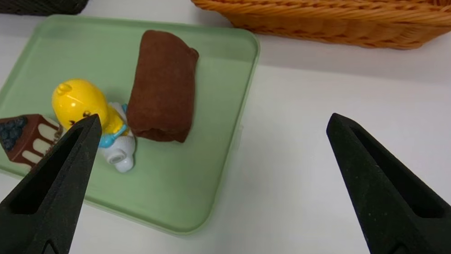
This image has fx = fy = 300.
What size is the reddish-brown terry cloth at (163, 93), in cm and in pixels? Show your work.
True size: about 12.5 cm
Edge pixels: (154, 140), (175, 36)
Size in the image = sqrt((175 - 154)^2 + (140 - 36)^2) = 106 px
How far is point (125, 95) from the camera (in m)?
0.411
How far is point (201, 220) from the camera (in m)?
0.321
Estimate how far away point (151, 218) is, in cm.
33.6
